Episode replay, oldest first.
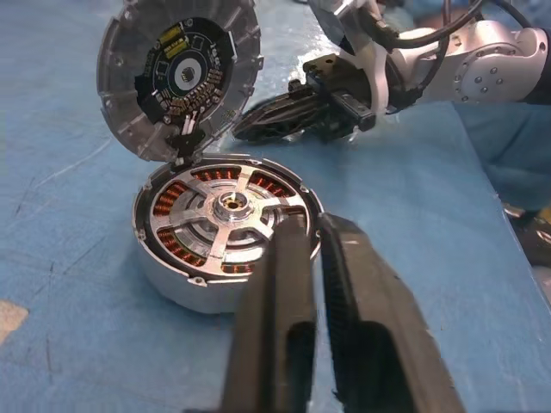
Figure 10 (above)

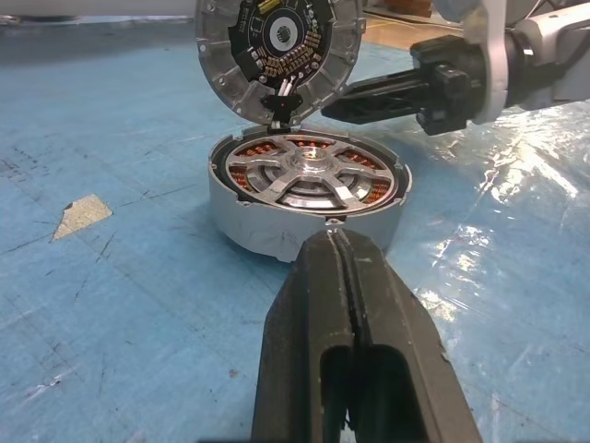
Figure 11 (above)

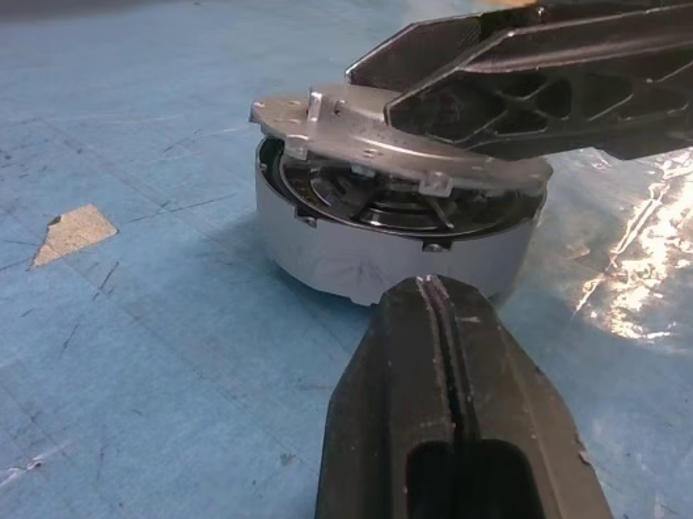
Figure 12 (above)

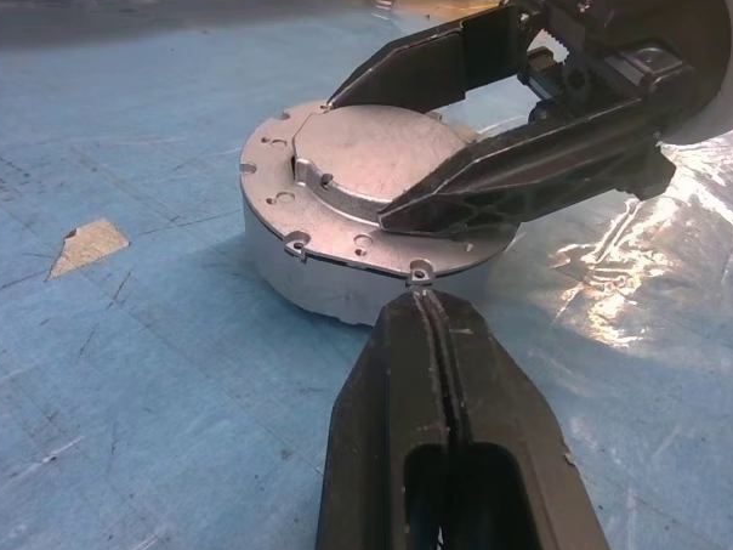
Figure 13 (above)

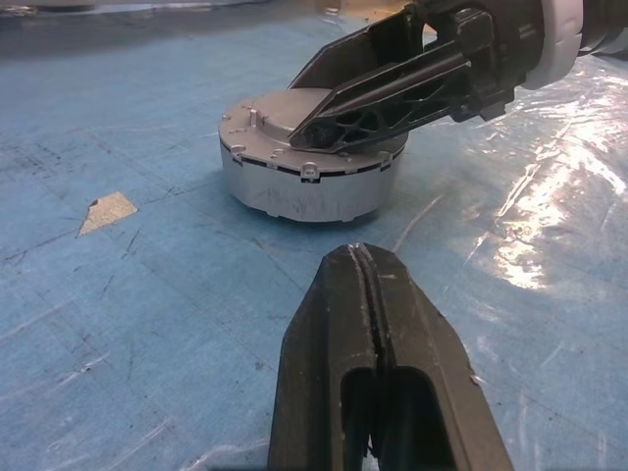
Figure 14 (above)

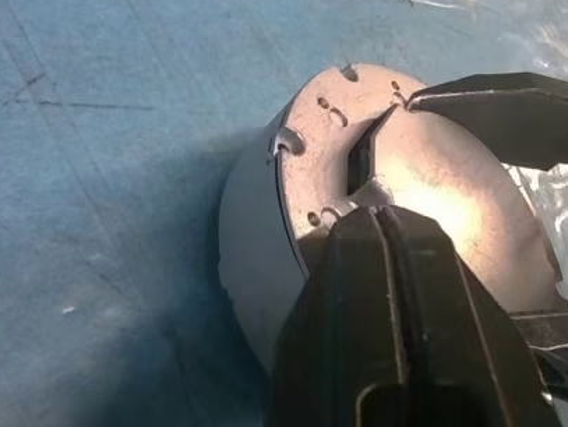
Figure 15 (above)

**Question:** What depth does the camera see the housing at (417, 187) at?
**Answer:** about 119 mm

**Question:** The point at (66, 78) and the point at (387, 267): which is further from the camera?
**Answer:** the point at (66, 78)

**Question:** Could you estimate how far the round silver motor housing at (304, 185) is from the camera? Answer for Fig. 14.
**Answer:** about 162 mm

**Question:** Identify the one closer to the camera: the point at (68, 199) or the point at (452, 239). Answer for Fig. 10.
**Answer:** the point at (68, 199)

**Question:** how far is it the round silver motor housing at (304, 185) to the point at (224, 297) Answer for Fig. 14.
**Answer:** about 56 mm

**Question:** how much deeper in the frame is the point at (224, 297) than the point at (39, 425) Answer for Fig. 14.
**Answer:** about 42 mm

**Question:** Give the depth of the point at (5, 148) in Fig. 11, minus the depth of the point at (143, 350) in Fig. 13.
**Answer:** 87 mm

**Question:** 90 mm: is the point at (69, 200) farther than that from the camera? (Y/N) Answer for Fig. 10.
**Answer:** Y

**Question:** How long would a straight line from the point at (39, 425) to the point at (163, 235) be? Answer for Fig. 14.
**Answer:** about 86 mm

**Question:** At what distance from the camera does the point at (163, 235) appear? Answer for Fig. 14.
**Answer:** about 172 mm

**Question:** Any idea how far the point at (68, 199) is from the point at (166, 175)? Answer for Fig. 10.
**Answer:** about 65 mm

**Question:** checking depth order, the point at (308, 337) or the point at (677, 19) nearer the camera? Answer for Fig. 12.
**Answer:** the point at (677, 19)

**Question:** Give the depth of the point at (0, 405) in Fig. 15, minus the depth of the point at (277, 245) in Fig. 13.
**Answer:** -47 mm

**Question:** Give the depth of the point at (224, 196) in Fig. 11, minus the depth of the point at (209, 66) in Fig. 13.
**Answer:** -223 mm

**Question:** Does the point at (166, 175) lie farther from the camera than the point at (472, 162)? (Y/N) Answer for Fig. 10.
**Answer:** N

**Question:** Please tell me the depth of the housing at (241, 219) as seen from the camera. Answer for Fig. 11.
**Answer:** about 144 mm

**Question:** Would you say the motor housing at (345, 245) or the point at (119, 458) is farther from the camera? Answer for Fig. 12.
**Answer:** the motor housing at (345, 245)

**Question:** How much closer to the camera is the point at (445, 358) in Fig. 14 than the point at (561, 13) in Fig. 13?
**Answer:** 76 mm

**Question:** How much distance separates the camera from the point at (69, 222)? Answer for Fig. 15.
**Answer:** about 112 mm

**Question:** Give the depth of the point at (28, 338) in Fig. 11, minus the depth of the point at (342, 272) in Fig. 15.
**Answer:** 42 mm

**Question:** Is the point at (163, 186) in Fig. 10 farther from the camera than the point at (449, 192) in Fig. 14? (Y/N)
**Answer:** N

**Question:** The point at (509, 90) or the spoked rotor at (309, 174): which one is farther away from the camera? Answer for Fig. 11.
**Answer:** the point at (509, 90)

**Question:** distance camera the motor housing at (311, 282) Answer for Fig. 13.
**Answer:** about 139 mm

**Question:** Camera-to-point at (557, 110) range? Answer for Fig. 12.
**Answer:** about 112 mm

